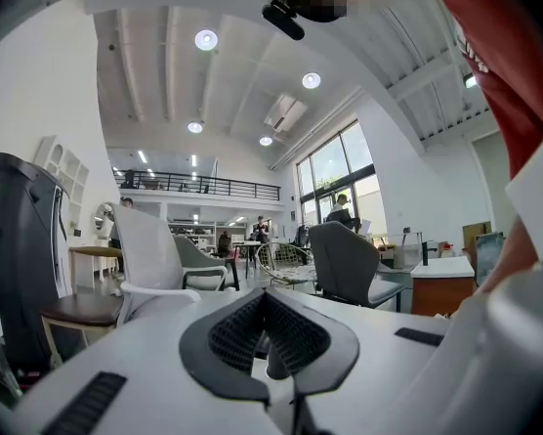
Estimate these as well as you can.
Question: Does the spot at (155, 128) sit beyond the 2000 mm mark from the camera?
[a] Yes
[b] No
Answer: a

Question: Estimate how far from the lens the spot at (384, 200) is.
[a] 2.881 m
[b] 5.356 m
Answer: a

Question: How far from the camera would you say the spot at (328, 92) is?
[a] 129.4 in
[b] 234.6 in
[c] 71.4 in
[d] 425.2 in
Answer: a

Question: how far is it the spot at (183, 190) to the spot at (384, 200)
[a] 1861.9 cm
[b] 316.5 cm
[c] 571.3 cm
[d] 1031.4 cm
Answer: c

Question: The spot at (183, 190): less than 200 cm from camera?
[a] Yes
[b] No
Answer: b

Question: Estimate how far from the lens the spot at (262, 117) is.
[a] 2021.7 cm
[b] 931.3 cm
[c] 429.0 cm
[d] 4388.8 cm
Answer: c

